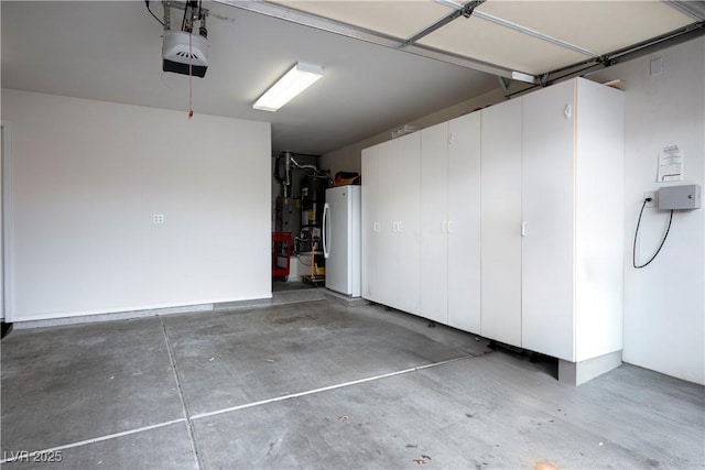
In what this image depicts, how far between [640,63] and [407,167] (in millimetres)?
2448

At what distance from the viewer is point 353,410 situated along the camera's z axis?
2486 mm

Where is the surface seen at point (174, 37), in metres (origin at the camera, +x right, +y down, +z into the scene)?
(-1.21, -1.34, 2.51)

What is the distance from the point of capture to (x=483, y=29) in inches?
98.4

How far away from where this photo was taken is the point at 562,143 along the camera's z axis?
2904 millimetres

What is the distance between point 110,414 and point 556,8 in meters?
3.83

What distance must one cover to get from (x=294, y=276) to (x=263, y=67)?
4967 millimetres

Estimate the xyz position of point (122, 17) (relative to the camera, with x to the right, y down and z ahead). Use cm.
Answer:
(-176, -167, 283)

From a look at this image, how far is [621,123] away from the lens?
10.3ft

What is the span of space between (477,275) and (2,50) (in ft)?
16.3

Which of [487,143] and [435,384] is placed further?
[487,143]

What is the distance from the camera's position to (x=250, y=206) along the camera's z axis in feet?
19.1

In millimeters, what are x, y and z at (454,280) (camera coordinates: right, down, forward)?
(1108, 491, 4016)

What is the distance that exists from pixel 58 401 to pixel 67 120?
369cm

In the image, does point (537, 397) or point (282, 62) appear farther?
point (282, 62)

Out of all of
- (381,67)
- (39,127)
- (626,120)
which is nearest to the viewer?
(626,120)

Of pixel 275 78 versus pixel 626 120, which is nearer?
pixel 626 120

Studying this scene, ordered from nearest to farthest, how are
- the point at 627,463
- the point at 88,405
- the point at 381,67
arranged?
the point at 627,463 < the point at 88,405 < the point at 381,67

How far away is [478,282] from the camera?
3.70m

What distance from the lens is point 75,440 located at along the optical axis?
214 cm

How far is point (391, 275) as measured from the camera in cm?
512

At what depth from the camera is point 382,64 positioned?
3.68m

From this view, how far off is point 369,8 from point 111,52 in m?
2.65
